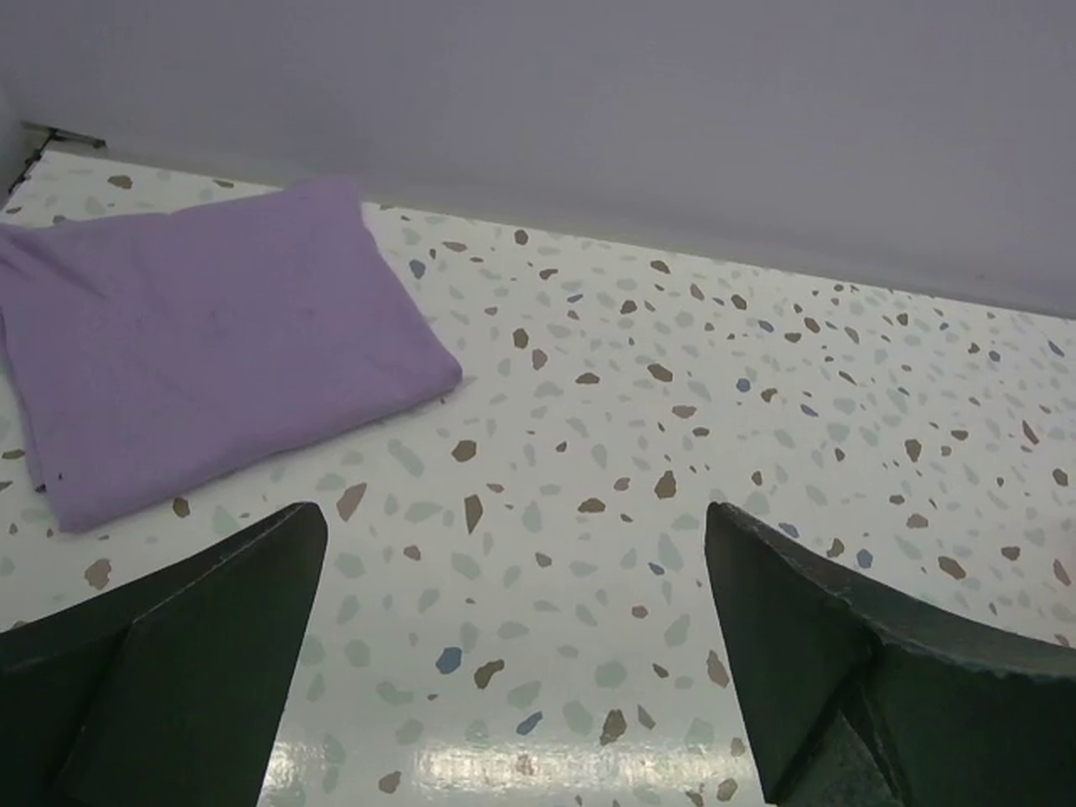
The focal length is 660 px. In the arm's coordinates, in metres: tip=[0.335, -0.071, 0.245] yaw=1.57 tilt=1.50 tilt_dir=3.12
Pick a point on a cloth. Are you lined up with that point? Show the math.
Cloth: at (185, 345)
Where the gripper would land if lowered vertically: (433, 735)
Error right in the picture ≈ -0.176 m
Error up in the picture ≈ 0.211 m
Picture right, in the arm's axes = (cos(yaw), sin(yaw)) = (cos(1.57), sin(1.57)) = (0.001, 1.000)
Picture up, in the arm's axes = (-sin(yaw), cos(yaw)) = (-1.000, 0.001)
Move = error right × picture right + error up × picture up = -0.176 × (0.001, 1.000) + 0.211 × (-1.000, 0.001) = (-0.211, -0.176) m
Target = tip + move = (0.335, -0.071) + (-0.211, -0.176) = (0.124, -0.247) m
Distance to move = √((-0.211)² + (-0.176)²) = 0.275 m
Lined up (within 0.02 m)? 0.275 ≥ 0.02, so no
